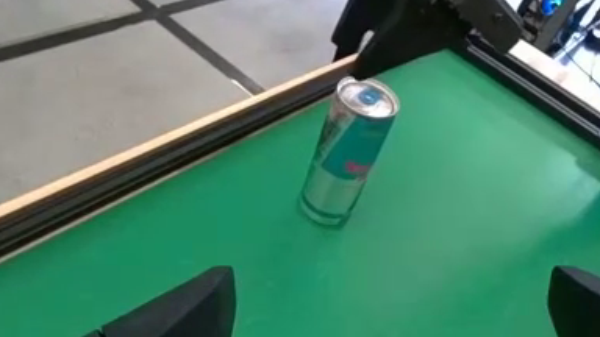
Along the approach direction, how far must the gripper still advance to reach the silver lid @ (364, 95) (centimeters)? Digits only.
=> 30.8
